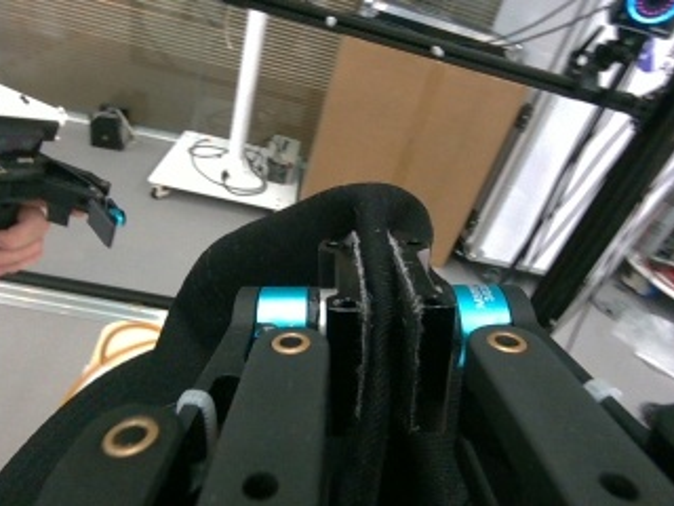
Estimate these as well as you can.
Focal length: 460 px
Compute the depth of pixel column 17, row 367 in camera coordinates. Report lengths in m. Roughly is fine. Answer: 1.20
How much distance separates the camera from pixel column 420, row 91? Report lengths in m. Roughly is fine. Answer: 1.76
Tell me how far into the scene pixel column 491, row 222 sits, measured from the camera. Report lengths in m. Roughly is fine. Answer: 2.04
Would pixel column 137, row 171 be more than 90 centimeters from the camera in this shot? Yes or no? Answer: Yes.
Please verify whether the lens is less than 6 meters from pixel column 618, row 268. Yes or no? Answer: Yes.
